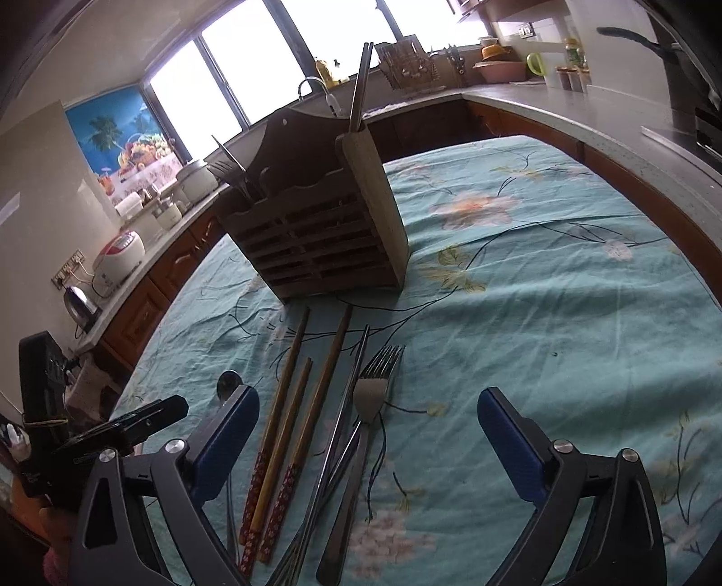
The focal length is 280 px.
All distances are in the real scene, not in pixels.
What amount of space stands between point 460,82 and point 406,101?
376 mm

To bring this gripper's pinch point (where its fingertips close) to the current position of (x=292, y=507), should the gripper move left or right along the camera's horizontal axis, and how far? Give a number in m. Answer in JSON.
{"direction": "left", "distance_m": 0.048}

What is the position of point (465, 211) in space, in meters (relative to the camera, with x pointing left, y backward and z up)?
(-0.112, -0.288, 0.111)

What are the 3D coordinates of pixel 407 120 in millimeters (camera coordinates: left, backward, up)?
(-186, -1045, 863)

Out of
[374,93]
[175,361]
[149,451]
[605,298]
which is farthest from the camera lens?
[374,93]

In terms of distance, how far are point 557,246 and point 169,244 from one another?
4.641 feet

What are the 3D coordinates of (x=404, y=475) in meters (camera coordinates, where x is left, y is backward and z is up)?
(-0.021, -0.134, -0.092)

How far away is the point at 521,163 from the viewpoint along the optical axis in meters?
0.329

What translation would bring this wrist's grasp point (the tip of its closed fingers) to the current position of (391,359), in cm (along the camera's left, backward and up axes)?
(-1.6, -6.6, 0.1)

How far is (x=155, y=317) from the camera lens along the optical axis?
37.17 inches

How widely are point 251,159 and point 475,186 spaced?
2024 mm

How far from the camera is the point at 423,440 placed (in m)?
0.145

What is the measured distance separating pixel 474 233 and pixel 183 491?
0.928 ft

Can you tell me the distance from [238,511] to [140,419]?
95mm

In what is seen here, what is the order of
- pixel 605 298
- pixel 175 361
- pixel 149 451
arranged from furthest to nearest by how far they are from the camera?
pixel 175 361 → pixel 149 451 → pixel 605 298

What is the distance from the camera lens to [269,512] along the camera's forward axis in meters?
0.139

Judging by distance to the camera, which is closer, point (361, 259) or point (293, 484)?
point (293, 484)

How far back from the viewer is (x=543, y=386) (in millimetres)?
134

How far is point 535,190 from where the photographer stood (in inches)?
10.55

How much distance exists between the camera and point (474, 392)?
0.153 metres

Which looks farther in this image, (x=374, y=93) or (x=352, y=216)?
(x=374, y=93)

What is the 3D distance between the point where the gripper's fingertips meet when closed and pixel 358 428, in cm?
5.4

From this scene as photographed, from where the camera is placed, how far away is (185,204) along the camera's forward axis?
1591mm

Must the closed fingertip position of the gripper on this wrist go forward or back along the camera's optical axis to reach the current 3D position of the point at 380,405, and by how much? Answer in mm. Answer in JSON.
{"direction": "forward", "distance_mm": 37}

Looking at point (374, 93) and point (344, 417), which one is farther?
point (374, 93)

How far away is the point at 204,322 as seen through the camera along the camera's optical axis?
35.1 centimetres

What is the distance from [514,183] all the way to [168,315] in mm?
631
